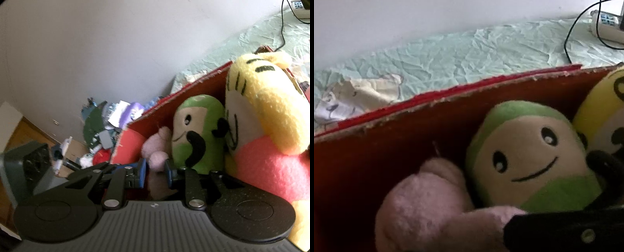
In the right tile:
From where this photo was taken, how far away is the pink toy at (447, 235), in cm?

13.0 cm

Point (431, 53) or point (468, 113): which one is nearer the camera?

Point (468, 113)

Which of point (589, 22) or point (429, 76) is the shorter distance from the camera?

Point (429, 76)

Please verify whether the lens is less than 20 cm from point (508, 72). Write 1 for yes and 0 for no.

0

In this picture, how far from the camera is point (477, 49), in cm?

52.6 cm

Camera distance of point (567, 221), in cm?

9.8 cm

